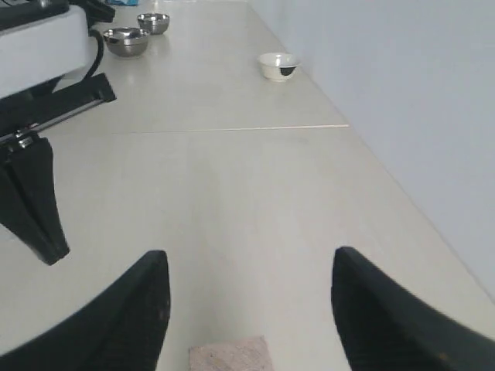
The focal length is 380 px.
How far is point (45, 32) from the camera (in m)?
0.159
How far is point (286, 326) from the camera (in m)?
0.462
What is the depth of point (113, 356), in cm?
7.4
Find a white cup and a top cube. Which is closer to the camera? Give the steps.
White cup: pixel (278, 65), depth: about 112.1 cm
Top cube: pixel (230, 356), depth: about 18.8 cm
Depths: 18.8 < 112.1
Closer to the camera: top cube
